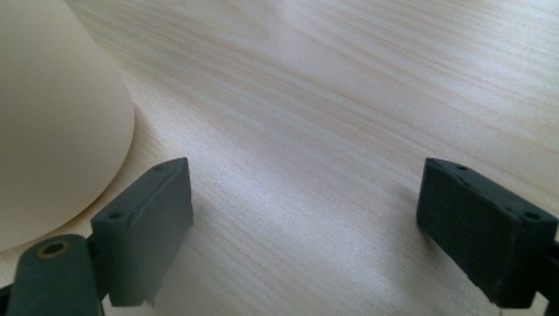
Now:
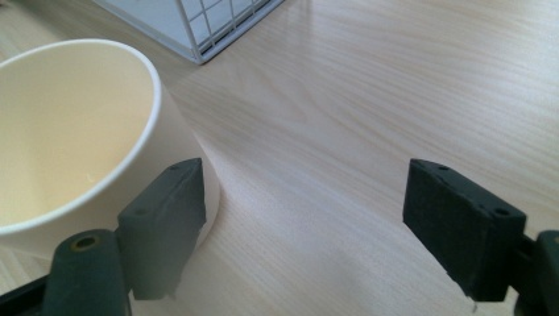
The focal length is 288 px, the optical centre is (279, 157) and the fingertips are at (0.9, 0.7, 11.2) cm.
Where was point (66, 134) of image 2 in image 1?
out of view
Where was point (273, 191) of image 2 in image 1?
[219, 124]
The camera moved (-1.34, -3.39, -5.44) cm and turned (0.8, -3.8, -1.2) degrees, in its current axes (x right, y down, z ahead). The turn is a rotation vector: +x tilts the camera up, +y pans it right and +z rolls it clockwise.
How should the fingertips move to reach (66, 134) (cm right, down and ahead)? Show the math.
Match in image 1: out of view, so can't triangulate
Depth by eye: about 14.6 cm
Right of the camera = (x - centre x) * depth / focal length = (66 - 279) * 14.6 / 288 = -10.8 cm
Down from the camera = (y - centre y) * depth / focal length = (134 - 157) * 14.6 / 288 = -1.2 cm
From the fingertips = (right, down, depth) - fingertips = (-10.8, -1.2, 14.6) - (0.9, 0.7, 11.2) = (-11.7, -1.9, 3.4) cm
Between the fingers? no
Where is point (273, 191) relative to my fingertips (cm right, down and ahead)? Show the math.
Match in image 1: (219, 124)
Lens distortion: small
Without the rotation = (219, 124) rotated by (-0.8, 3.8, 1.2) degrees = (239, 127)
Parallax in y = 127 - 191 = -64 px
Pixels from centre = 127 - 157 = -30 px
Depth = (focal length * move down - pixels from centre * move ahead) / parallax = (288 * (-3.39) - (-30) * (-5.44)) / (-64) = (-976.32 - 163.2) / (-64) = -1139.52 / (-64) = 17.8 cm
Right of the camera = (x - centre x) * depth / focal length = (273 - 279) * 17.8 / 288 = -0.4 cm
Down from the camera = (y - centre y) * depth / focal length = (191 - 157) * 17.8 / 288 = 2.1 cm
From the fingertips = (right, down, depth) - fingertips = (-0.4, 2.1, 17.8) - (0.9, 0.7, 11.2) = (-1.3, 1.4, 6.6) cm
Between the fingers? no
